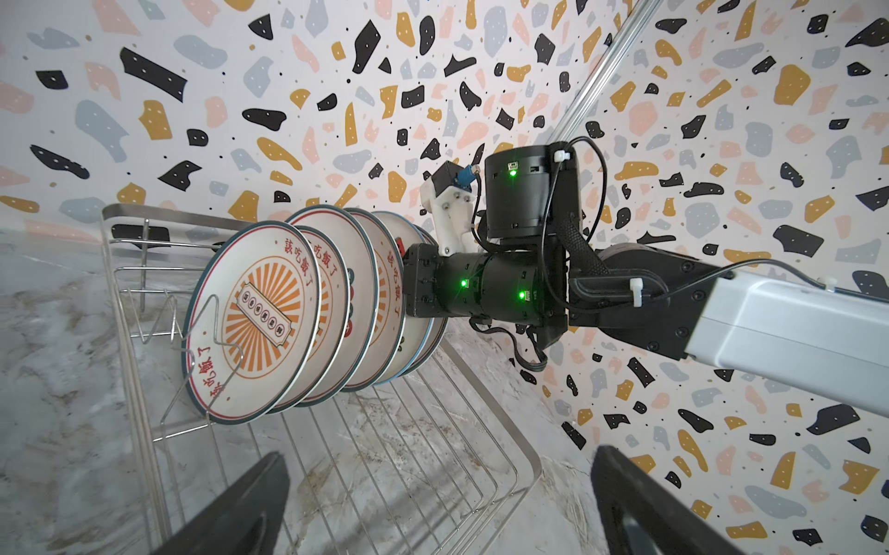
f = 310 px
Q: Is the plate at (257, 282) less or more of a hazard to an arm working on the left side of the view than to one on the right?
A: more
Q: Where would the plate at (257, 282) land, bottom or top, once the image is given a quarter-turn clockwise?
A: top
